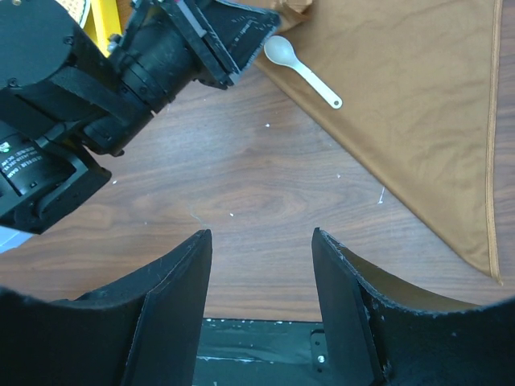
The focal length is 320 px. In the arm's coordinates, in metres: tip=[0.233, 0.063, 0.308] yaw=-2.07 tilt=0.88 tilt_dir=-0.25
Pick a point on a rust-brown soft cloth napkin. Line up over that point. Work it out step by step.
Rust-brown soft cloth napkin: pixel (410, 64)
Where the gripper would land: (324, 204)
Gap right in the picture ~ 0.106 m
Gap up in the picture ~ 0.177 m
Picture right, in the arm's axes = (cos(yaw), sin(yaw)) = (cos(-2.07), sin(-2.07)) = (-0.479, -0.878)
Picture up, in the arm's axes = (-sin(yaw), cos(yaw)) = (0.878, -0.479)
Move = gap right * picture right + gap up * picture up = 0.106 * (-0.479, -0.878) + 0.177 * (0.878, -0.479) = (0.105, -0.178) m
Goal = tip + move = (0.233, 0.063) + (0.105, -0.178) = (0.338, -0.115) m
Length of the move = sqrt(0.105**2 + (-0.178)**2) = 0.207 m
Already lined up (within 0.02 m)? 0.207 >= 0.02, so no
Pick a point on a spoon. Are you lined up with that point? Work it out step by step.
Spoon: pixel (279, 51)
Where the gripper would land: (324, 204)
Gap right in the picture ~ -0.061 m
Gap up in the picture ~ 0.207 m
Picture right, in the arm's axes = (cos(yaw), sin(yaw)) = (cos(-2.07), sin(-2.07)) = (-0.479, -0.878)
Picture up, in the arm's axes = (-sin(yaw), cos(yaw)) = (0.878, -0.479)
Move = gap right * picture right + gap up * picture up = -0.061 * (-0.479, -0.878) + 0.207 * (0.878, -0.479) = (0.211, -0.046) m
Goal = tip + move = (0.233, 0.063) + (0.211, -0.046) = (0.444, 0.017) m
Length of the move = sqrt(0.211**2 + (-0.046)**2) = 0.216 m
Lined up (within 0.02 m)? 0.216 >= 0.02, so no
